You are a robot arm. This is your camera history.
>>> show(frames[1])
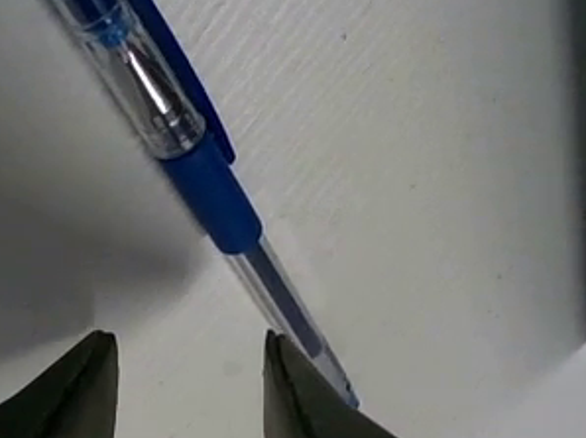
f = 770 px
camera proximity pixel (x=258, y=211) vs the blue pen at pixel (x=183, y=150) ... the blue pen at pixel (x=183, y=150)
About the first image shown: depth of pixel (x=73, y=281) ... 14 cm
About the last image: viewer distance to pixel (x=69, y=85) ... 12 cm
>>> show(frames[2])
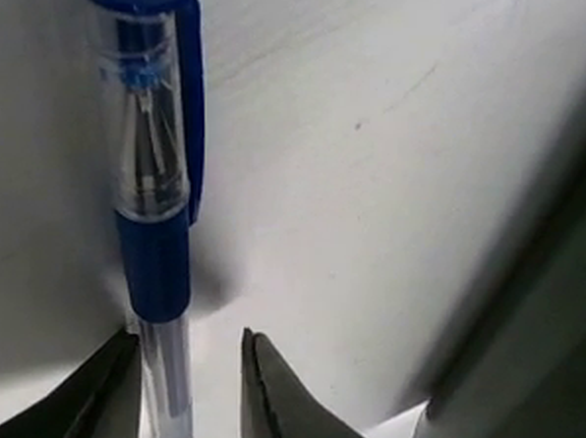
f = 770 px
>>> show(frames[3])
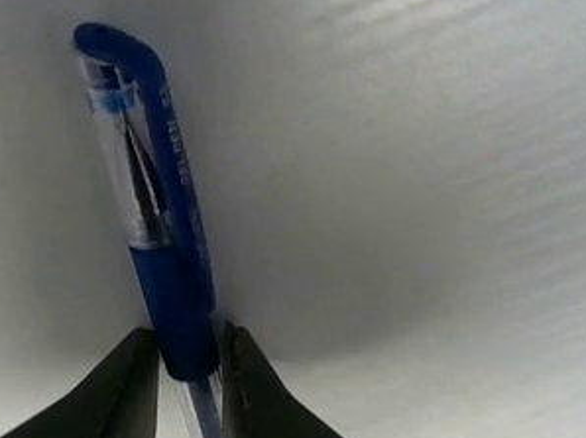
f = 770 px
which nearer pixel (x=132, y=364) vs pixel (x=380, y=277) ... pixel (x=132, y=364)
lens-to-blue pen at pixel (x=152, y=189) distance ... 12 cm
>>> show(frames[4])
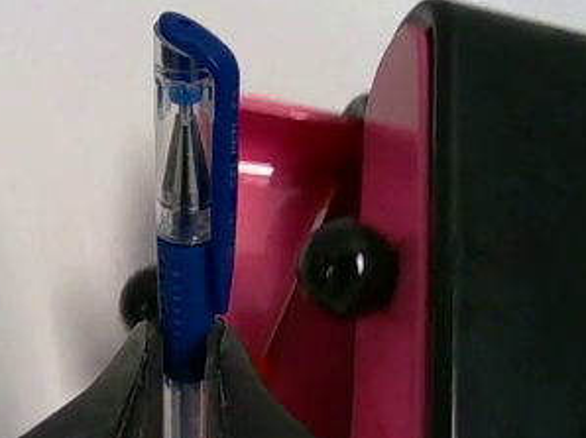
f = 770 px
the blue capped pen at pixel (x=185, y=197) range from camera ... 12 cm
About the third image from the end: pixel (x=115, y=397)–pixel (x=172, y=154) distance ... 4 cm
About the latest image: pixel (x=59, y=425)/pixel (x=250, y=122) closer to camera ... pixel (x=59, y=425)
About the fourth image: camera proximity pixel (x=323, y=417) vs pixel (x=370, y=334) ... pixel (x=370, y=334)
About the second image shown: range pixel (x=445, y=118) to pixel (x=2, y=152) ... 8 cm
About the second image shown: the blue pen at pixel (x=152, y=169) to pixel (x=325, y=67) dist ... 3 cm
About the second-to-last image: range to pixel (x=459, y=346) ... 15 cm
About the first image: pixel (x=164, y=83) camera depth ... 12 cm
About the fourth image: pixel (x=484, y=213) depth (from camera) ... 22 cm
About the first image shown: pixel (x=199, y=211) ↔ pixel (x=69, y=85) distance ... 4 cm
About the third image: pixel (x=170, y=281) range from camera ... 13 cm
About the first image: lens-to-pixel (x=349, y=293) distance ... 20 cm
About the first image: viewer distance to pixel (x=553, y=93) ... 20 cm
